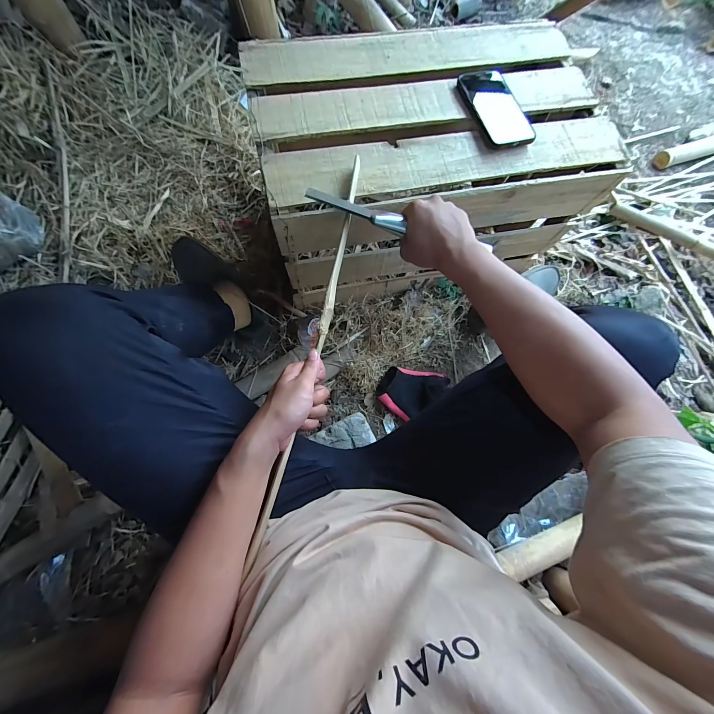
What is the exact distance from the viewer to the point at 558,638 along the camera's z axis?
0.177m

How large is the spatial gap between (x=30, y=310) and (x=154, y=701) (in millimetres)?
357

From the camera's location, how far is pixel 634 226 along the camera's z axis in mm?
894

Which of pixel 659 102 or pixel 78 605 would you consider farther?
pixel 659 102

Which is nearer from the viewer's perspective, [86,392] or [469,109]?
[86,392]

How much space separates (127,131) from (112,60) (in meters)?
0.201

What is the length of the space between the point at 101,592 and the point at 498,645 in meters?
0.716

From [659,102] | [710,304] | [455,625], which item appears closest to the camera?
[455,625]

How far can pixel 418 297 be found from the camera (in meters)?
0.758

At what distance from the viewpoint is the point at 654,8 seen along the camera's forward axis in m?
1.306

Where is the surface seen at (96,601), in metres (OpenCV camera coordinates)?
(-0.472, 0.444, 0.553)

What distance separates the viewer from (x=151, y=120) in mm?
837

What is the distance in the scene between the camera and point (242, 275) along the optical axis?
2.257 ft

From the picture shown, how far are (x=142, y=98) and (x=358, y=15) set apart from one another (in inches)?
28.77

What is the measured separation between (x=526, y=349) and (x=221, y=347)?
2.161 feet

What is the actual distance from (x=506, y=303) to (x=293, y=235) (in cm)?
33.7

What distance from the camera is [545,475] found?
1.202 feet

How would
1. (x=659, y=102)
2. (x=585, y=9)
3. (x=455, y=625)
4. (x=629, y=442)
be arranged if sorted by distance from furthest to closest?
(x=585, y=9) > (x=659, y=102) > (x=629, y=442) > (x=455, y=625)

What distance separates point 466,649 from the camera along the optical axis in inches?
7.20

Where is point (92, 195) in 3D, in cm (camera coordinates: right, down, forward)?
(-66.9, -41.0, 77.1)

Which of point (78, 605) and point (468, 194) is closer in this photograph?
point (468, 194)

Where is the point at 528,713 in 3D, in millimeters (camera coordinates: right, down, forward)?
(83, 173, 147)

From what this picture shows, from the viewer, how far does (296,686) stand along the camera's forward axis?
20.4 cm
